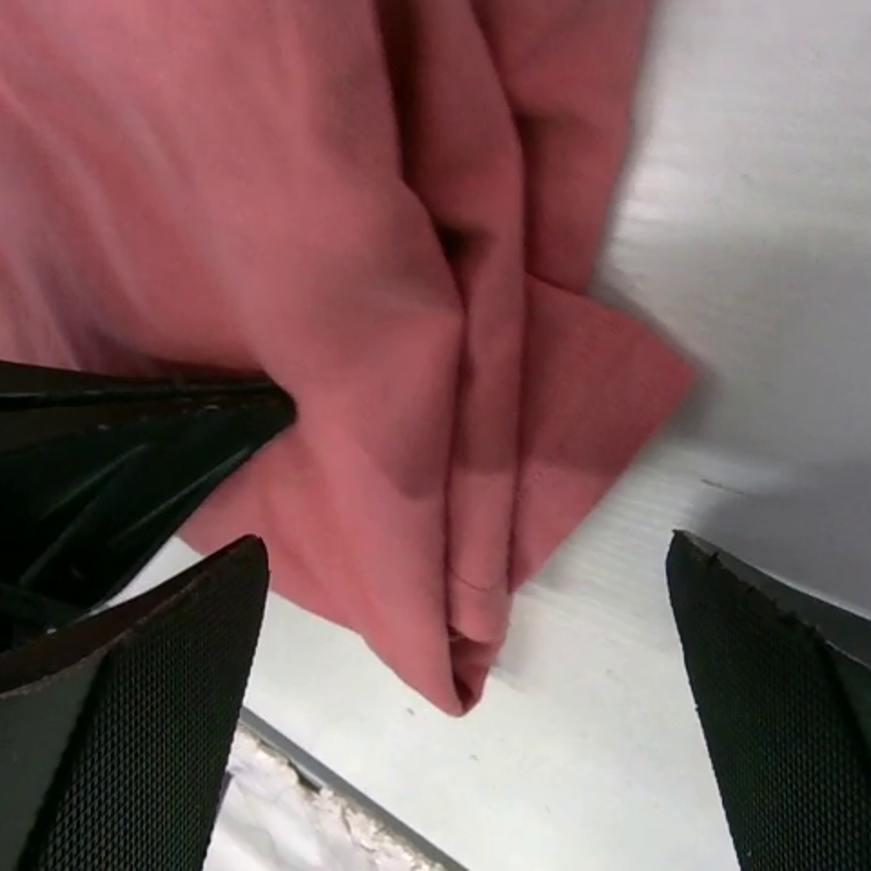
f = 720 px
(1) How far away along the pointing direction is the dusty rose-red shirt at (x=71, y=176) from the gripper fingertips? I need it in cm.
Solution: 9.3 centimetres.
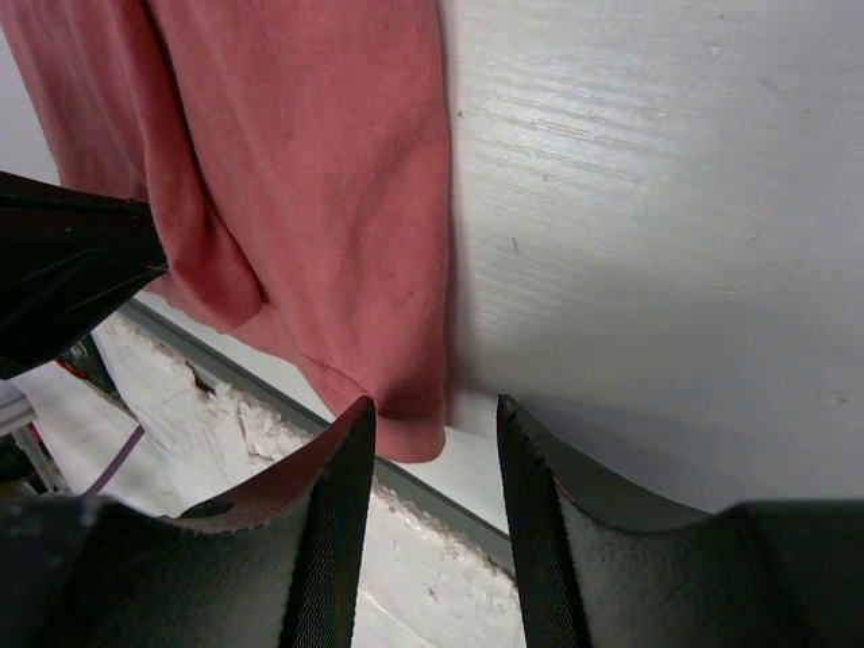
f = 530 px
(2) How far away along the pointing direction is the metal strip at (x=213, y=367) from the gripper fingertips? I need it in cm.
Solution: 7.6 centimetres.
